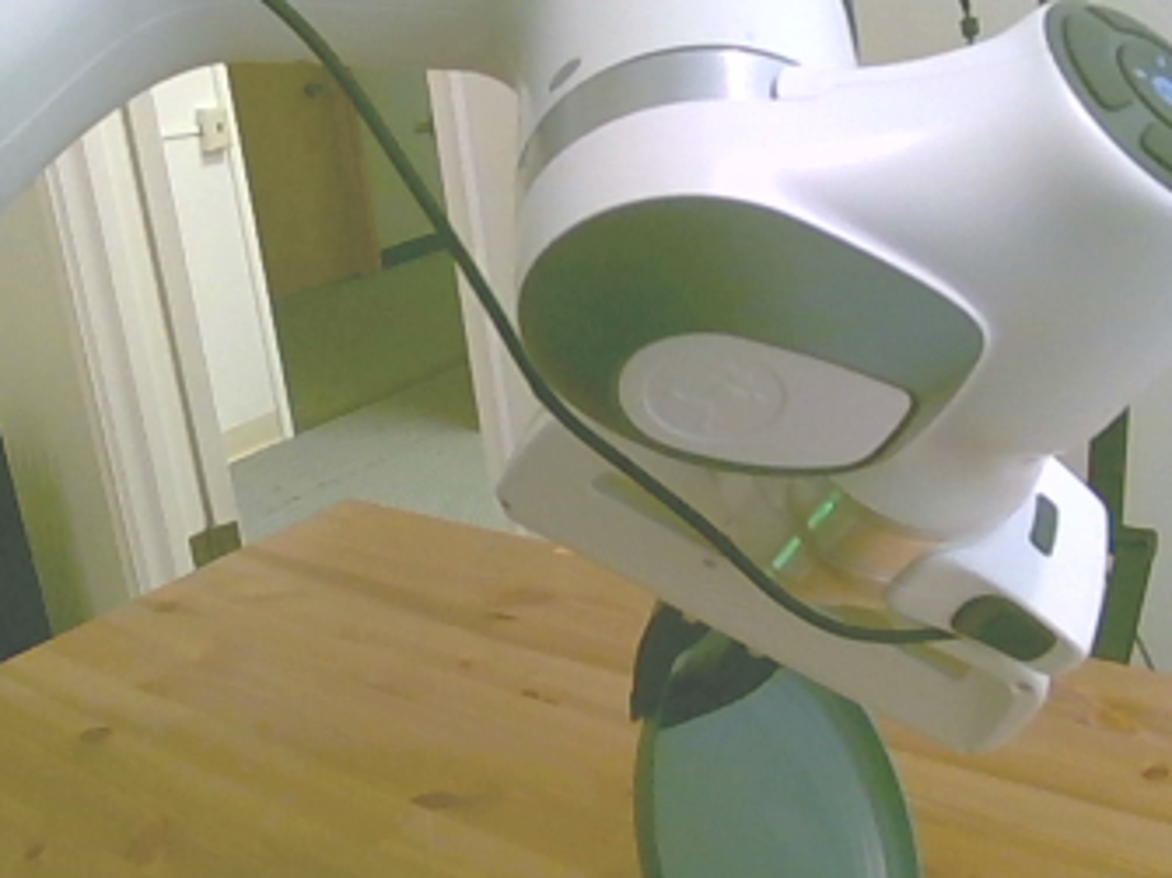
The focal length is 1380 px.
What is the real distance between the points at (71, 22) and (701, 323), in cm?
16.9
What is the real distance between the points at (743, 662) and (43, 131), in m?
0.311
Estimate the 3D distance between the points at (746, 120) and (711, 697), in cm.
29.0
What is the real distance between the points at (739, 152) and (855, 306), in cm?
4.3
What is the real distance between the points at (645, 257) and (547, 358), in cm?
4.3
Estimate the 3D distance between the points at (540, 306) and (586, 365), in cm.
1.8
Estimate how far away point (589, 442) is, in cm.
45.2
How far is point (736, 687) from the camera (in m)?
0.523
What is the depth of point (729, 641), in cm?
50.6
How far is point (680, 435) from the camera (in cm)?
33.6
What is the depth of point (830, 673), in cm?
48.4
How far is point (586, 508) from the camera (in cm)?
47.6
